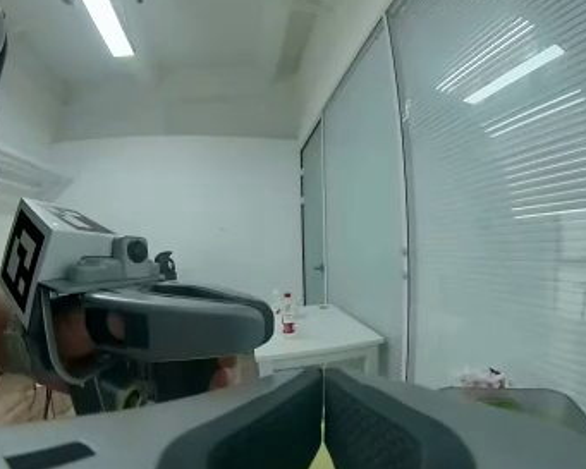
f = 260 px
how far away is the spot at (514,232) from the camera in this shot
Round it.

Somewhere near 53 centimetres.

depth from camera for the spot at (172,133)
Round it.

282 centimetres from the camera.

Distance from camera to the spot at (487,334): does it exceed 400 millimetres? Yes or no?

Yes

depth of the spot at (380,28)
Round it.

About 111 centimetres.

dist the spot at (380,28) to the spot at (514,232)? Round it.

About 124 centimetres.

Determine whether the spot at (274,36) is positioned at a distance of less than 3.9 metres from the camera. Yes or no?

Yes

